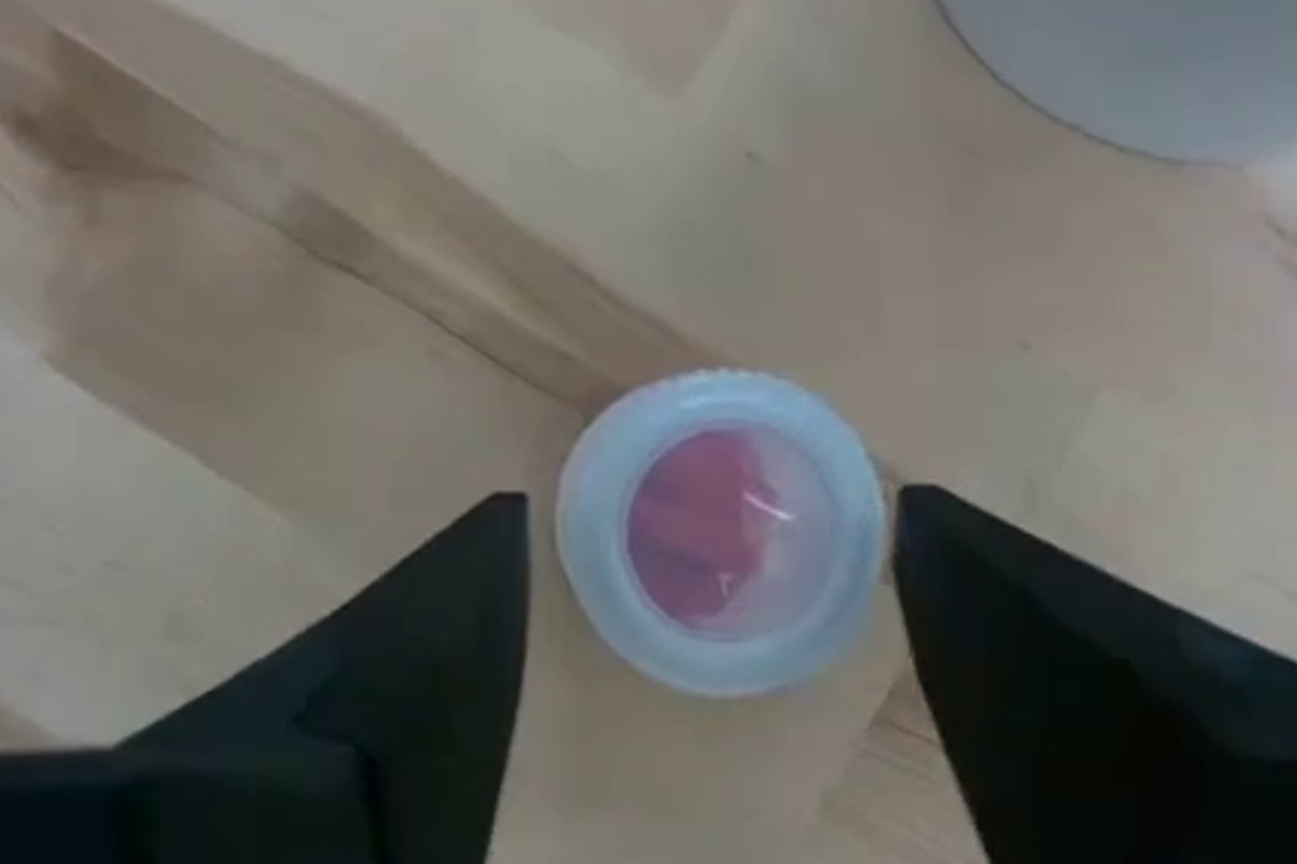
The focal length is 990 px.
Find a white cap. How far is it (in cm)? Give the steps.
Location: (722, 513)
Edge pixels: (559, 533), (883, 533)
Apparent size = 883 − 559 = 324 px
True size ≈ 3.3 cm
Depth = focal length × true size / apparent size = 990 × 3.3 / 324 = 10.1 cm
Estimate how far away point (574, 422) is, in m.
0.156
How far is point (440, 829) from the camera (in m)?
0.073
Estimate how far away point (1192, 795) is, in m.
0.062
